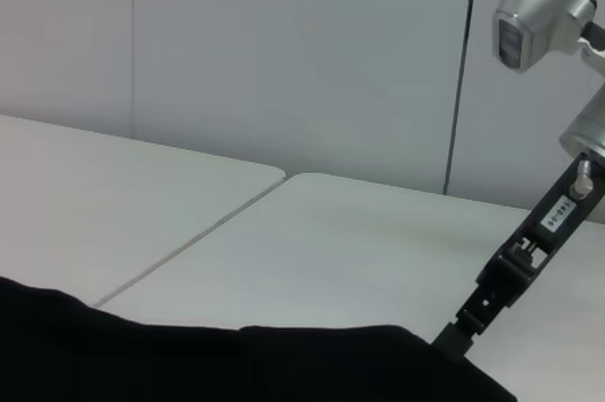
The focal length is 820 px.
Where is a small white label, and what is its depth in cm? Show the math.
Position in the image: (564, 207)
Edges: (546, 228), (569, 200)
Size in the image = √((569 − 546)² + (228 − 200)²) = 36 px
Physical size ≈ 2.0 cm
Depth = focal length × physical size / size in the image = 820 × 2.0 / 36 = 45.6 cm
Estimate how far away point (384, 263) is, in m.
0.668
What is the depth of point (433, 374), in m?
0.485
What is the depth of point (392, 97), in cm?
85.9
